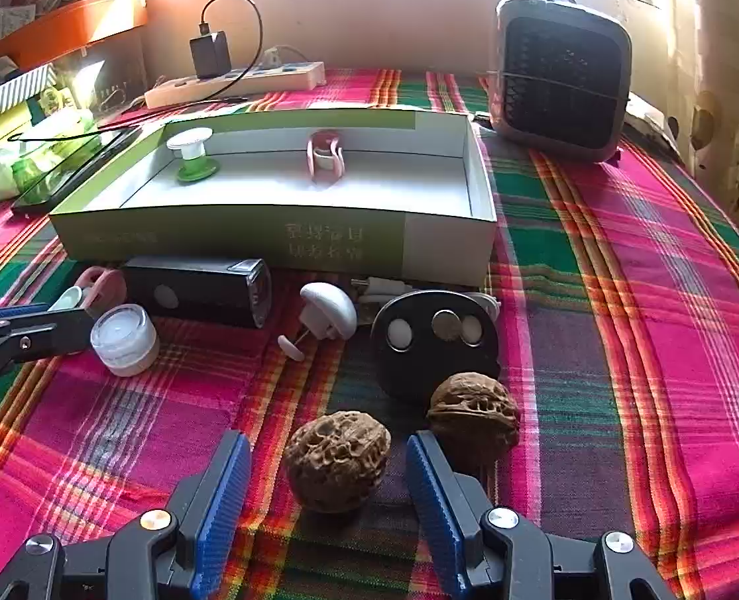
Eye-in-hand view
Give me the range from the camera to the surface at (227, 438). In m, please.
0.103 m, roughly.
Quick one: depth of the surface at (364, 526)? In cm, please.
About 10.5 cm.
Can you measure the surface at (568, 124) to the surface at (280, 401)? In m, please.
I get 0.295 m.
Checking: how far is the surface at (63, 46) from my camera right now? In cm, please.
It's 38.4 cm away.
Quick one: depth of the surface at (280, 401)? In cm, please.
The depth is 13.8 cm.
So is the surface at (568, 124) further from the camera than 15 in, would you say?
no
